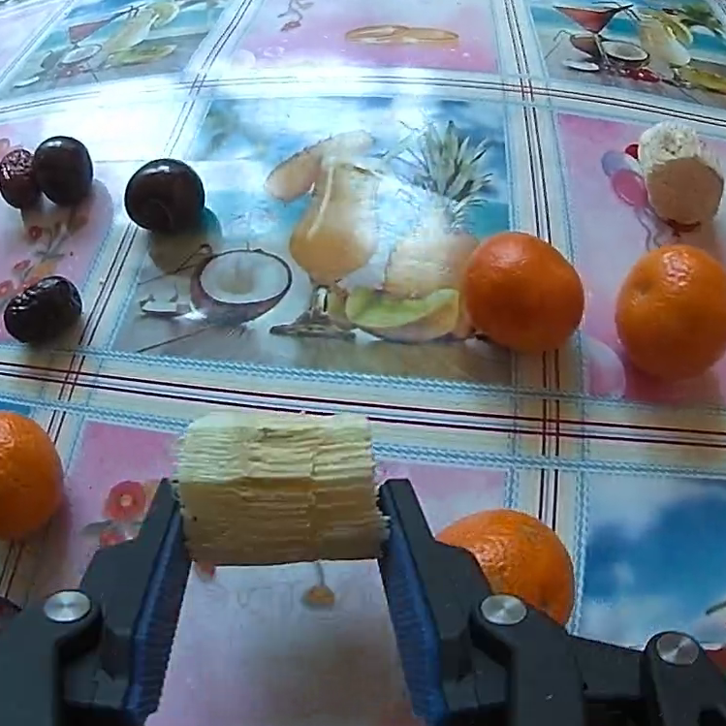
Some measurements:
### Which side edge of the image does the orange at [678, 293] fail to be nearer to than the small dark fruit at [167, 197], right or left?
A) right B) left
B

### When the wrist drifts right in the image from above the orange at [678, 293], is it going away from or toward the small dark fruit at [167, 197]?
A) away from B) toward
A

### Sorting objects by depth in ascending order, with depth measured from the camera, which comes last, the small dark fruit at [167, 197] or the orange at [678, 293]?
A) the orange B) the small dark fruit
B

